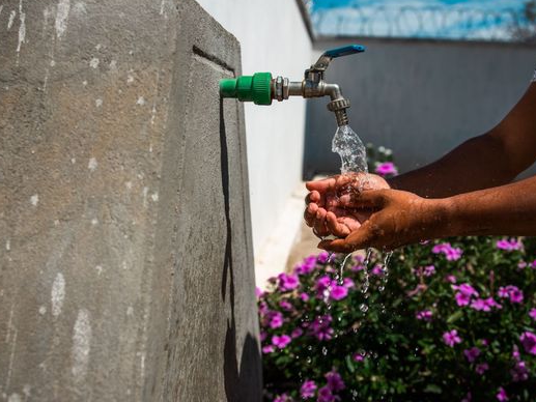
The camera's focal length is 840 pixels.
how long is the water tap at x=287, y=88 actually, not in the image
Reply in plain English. The actual length of the water tap at x=287, y=88 is close to 20.1 cm.
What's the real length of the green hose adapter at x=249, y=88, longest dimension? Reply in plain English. The estimate for the length of the green hose adapter at x=249, y=88 is 7.0 cm.
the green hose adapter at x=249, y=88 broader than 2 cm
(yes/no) Yes
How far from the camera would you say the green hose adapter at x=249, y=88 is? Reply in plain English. The distance from the camera to the green hose adapter at x=249, y=88 comes out to 112.6 cm.
